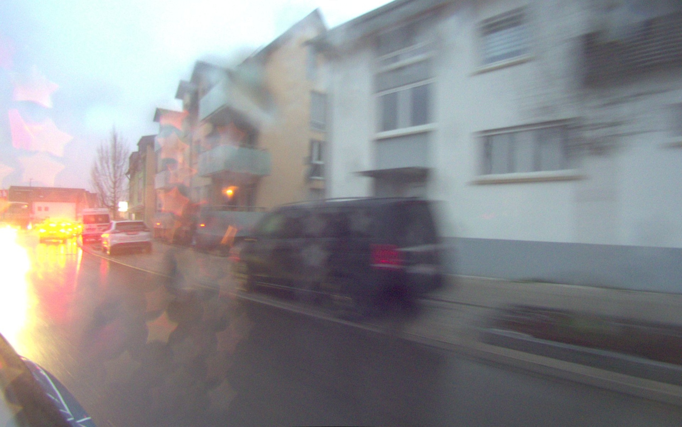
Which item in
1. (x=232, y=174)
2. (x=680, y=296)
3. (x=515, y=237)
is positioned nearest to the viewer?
(x=680, y=296)

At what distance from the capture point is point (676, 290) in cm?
656

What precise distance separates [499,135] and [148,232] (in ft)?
54.4

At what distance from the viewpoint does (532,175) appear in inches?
325

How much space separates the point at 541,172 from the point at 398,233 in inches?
204

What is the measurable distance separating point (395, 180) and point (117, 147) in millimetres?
19216

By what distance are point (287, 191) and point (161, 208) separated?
49.3 feet

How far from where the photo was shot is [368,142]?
11199 millimetres

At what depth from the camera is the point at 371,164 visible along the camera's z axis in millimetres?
11195

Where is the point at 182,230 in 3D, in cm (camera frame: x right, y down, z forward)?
(-960, 107, 2216)

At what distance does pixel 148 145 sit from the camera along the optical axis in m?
31.9

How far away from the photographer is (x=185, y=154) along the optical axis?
23.2 m

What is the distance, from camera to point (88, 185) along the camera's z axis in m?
21.7

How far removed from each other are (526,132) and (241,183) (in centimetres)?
1465

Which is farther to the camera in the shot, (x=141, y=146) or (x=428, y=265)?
(x=141, y=146)

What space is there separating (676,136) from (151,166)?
3245 centimetres

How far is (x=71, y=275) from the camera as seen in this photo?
11106mm

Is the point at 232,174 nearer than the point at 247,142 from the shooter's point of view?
Yes

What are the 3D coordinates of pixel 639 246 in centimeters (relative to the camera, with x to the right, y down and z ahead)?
(593, 65, 693)

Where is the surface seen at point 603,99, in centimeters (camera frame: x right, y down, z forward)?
(322, -132, 426)

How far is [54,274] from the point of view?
11179 millimetres

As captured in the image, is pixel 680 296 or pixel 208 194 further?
pixel 208 194

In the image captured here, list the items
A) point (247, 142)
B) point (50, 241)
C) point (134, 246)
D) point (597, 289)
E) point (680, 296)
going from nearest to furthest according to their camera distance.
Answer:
point (680, 296)
point (597, 289)
point (134, 246)
point (247, 142)
point (50, 241)
